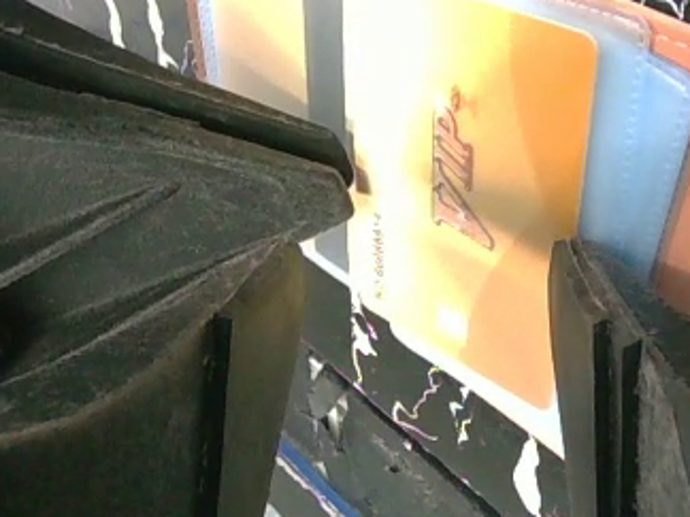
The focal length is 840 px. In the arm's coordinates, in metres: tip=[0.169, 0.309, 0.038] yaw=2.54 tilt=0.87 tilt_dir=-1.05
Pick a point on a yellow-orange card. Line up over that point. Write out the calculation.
Yellow-orange card: at (467, 92)
Where the gripper would land: (495, 215)
Error right in the image ~ -0.008 m
Error up in the image ~ 0.022 m
Image right, in the arm's axes = (cos(yaw), sin(yaw)) = (cos(2.54), sin(2.54)) = (-0.824, 0.566)
Image up, in the arm's axes = (-sin(yaw), cos(yaw)) = (-0.566, -0.824)
Move = error right * image right + error up * image up = -0.008 * (-0.824, 0.566) + 0.022 * (-0.566, -0.824) = (-0.006, -0.023) m
New position = tip + move = (0.169, 0.309) + (-0.006, -0.023) = (0.163, 0.286) m
Length of the move = sqrt((-0.006)**2 + (-0.023)**2) = 0.024 m
Lined up to begin with (within 0.02 m)? 0.024 >= 0.02, so no
